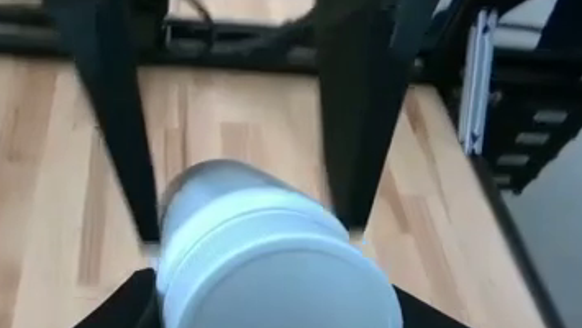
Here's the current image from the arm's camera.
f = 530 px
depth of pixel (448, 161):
61 cm
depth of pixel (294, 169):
54 cm
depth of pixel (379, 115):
12 cm
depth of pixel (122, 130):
10 cm
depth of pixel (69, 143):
49 cm
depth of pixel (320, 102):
14 cm
